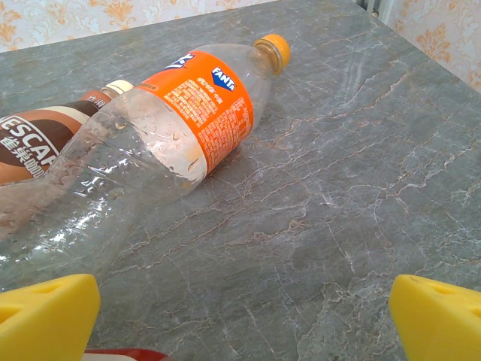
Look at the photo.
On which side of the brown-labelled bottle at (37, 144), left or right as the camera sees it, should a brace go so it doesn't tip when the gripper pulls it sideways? right
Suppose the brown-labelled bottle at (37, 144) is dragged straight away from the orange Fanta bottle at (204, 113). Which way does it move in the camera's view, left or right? left
